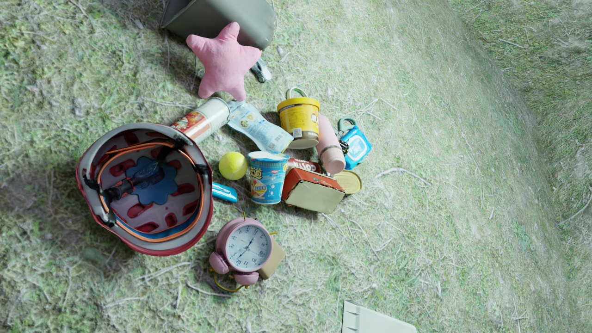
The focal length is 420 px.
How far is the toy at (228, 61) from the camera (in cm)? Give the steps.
Edge pixels: (235, 22), (236, 99)
Real size parallel to the image plane ≈ 18.5 cm
Size in pixels = √((236 - 235)² + (99 - 22)²) = 77 px
Distance from the camera = focal length × real size / size in pixels = 420 × 18.5 / 77 = 100.9 cm
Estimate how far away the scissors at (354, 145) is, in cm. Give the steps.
Edge pixels: (345, 116), (357, 164)
Real size parallel to the image plane ≈ 16.0 cm
Size in pixels = √((357 - 345)² + (164 - 116)²) = 49 px
Distance from the camera = focal length × real size / size in pixels = 420 × 16.0 / 49 = 137.1 cm
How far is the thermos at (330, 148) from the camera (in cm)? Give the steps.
Edge pixels: (318, 115), (339, 172)
Real size parallel to the image plane ≈ 17.0 cm
Size in pixels = √((339 - 318)² + (172 - 115)²) = 61 px
Distance from the camera = focal length × real size / size in pixels = 420 × 17.0 / 61 = 117.0 cm
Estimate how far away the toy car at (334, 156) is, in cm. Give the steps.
Edge pixels: (338, 139), (338, 173)
Real size parallel to the image plane ≈ 9.7 cm
Size in pixels = 173 - 139 = 34 px
Distance from the camera = focal length × real size / size in pixels = 420 × 9.7 / 34 = 119.8 cm
